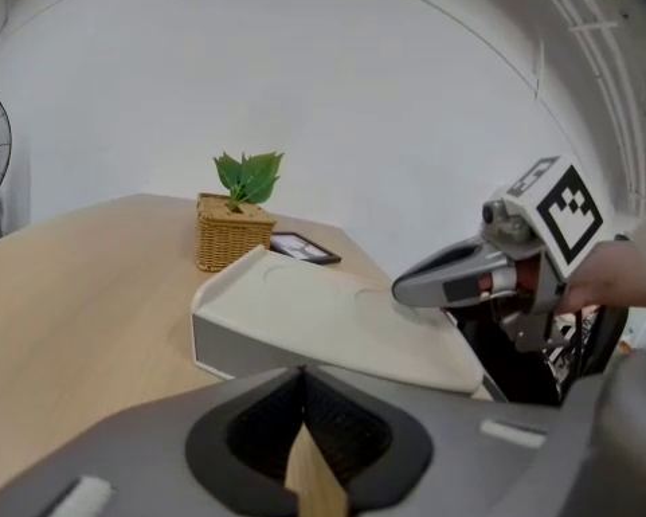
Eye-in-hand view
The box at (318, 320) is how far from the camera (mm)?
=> ~161 mm.
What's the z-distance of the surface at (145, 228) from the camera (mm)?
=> ~384 mm.
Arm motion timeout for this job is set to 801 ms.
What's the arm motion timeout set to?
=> 801 ms
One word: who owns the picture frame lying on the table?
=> Unknown
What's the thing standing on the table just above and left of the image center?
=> Green plant in a wicker basket
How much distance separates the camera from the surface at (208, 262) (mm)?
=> ~299 mm.
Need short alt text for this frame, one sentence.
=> A wrist-view shot of a wooden table with a potted plant, a white-topped stand and a second handheld gripper with a marker cube.
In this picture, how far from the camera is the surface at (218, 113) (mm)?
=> ~688 mm.
